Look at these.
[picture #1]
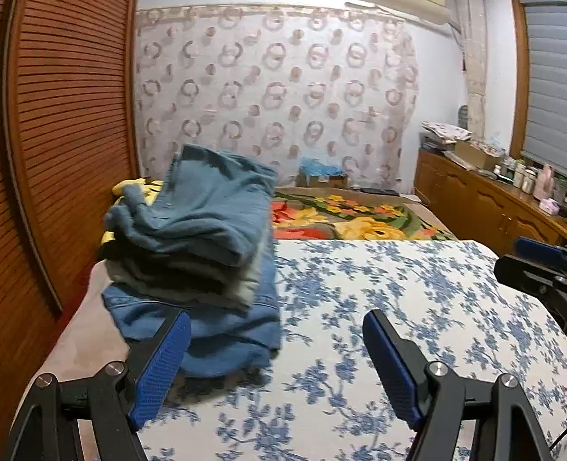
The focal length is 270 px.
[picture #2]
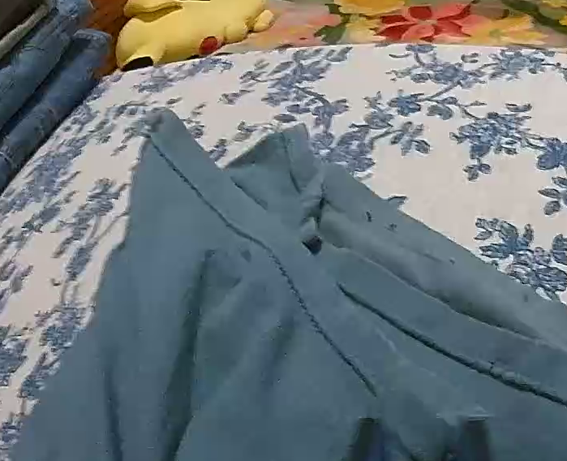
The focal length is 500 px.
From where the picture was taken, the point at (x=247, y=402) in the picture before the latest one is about 0.2 m away.
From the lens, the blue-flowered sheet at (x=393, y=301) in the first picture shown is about 0.4 m away.
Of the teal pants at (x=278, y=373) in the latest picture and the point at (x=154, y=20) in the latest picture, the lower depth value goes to the teal pants at (x=278, y=373) in the latest picture.
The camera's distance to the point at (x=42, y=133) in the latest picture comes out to 0.4 m.
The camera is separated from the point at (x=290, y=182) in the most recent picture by 0.2 m.
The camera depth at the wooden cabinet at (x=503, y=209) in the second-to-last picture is 1.3 m.
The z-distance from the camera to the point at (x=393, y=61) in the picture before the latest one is 1.9 m.
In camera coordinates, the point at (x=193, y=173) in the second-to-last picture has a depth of 0.3 m.
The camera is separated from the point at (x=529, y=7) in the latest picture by 1.0 m.
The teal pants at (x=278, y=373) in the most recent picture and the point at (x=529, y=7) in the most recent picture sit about 1.1 m from each other.
